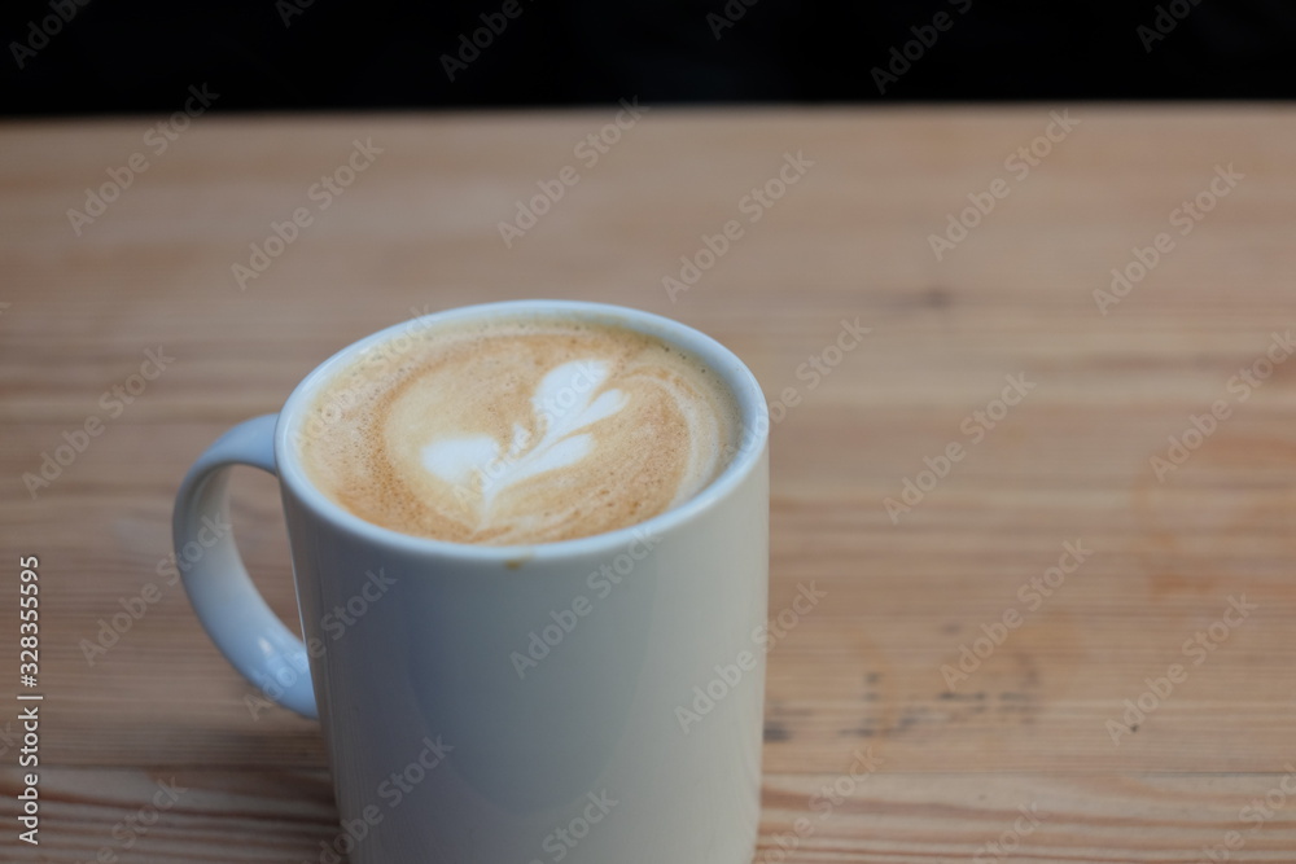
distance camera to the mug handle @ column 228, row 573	0.34m
